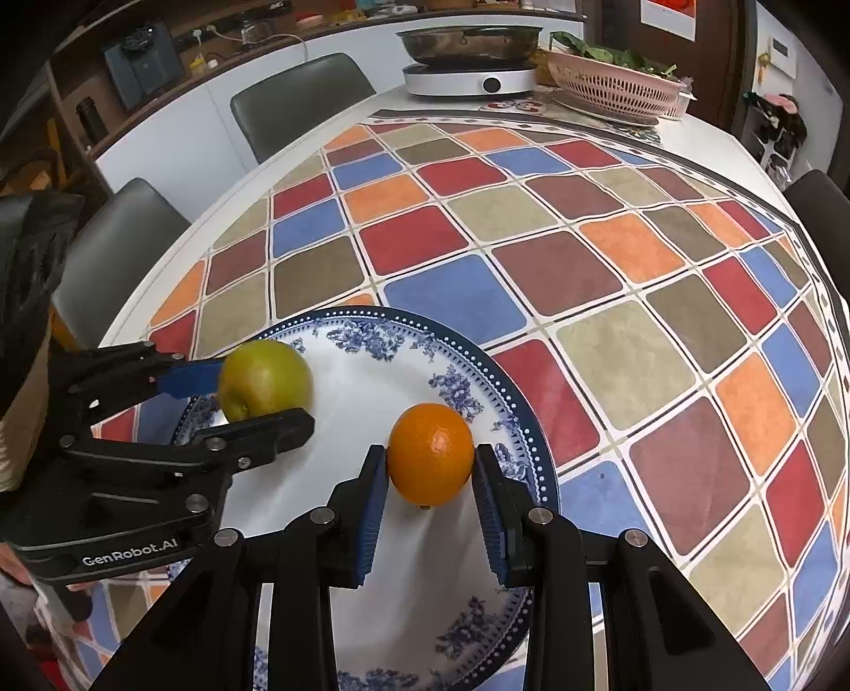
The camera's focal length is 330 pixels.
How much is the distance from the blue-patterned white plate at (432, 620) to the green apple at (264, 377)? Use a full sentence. The vector from the blue-patterned white plate at (432, 620) to the green apple at (264, 377) has a length of 124 mm.
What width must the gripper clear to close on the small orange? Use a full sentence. The real width of the small orange is roughly 31 mm.
